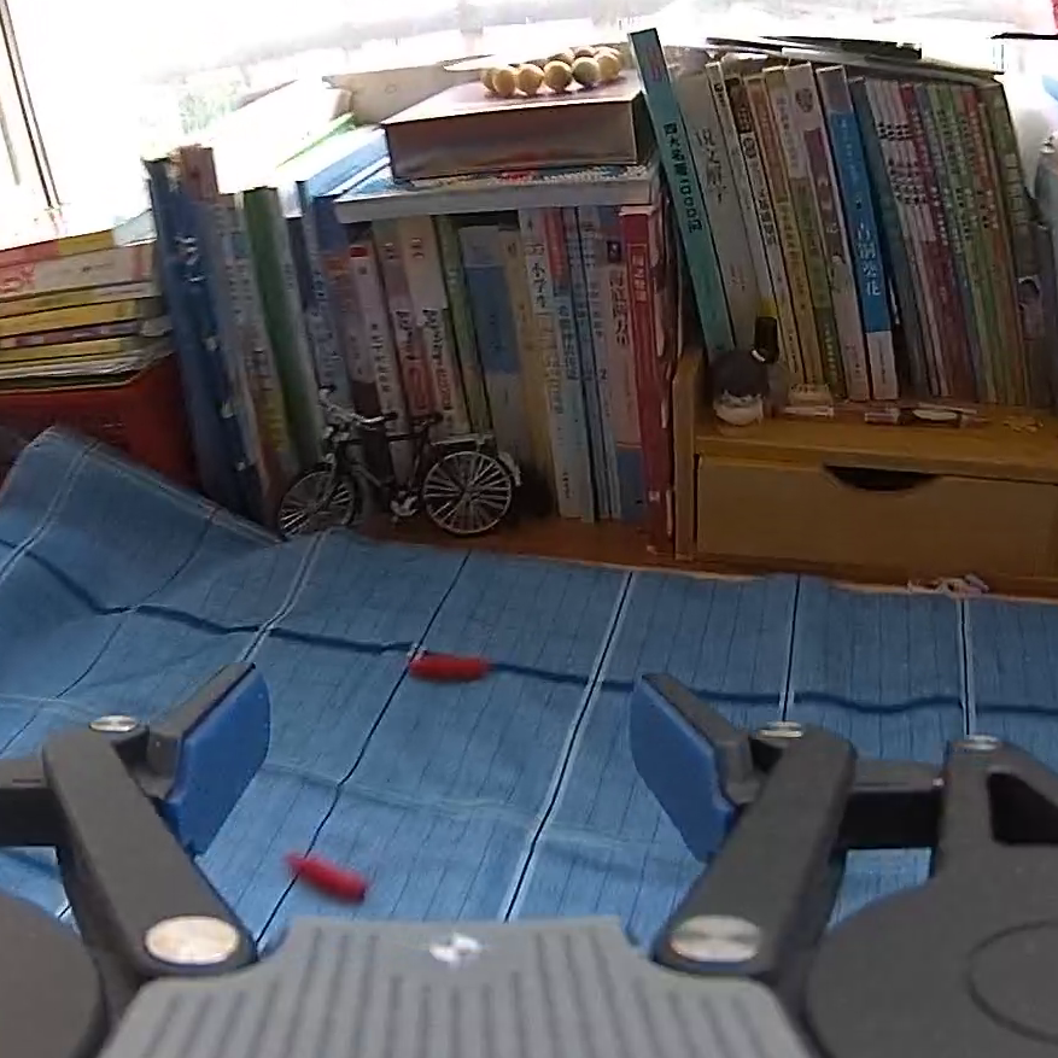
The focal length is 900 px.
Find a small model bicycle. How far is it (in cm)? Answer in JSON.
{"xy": [465, 484], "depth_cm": 63.1}
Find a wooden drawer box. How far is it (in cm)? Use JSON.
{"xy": [819, 516], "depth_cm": 52.4}
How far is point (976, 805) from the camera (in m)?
0.07
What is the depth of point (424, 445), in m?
0.63
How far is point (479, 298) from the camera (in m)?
0.59
